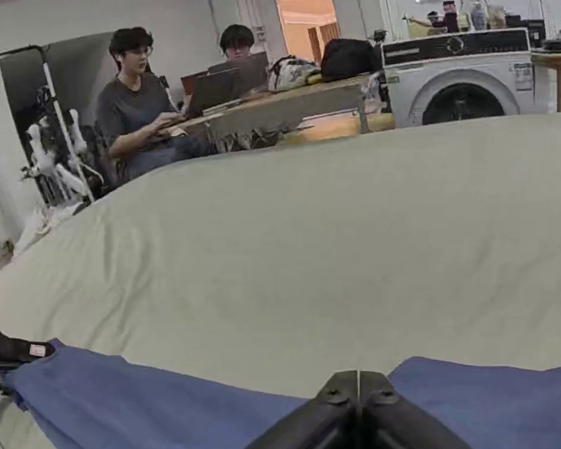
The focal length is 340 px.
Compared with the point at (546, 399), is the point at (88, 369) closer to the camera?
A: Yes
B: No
B
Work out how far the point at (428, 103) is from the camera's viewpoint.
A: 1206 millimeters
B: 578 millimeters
A
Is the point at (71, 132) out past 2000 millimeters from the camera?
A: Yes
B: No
A
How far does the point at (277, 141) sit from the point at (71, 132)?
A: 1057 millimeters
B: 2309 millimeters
B
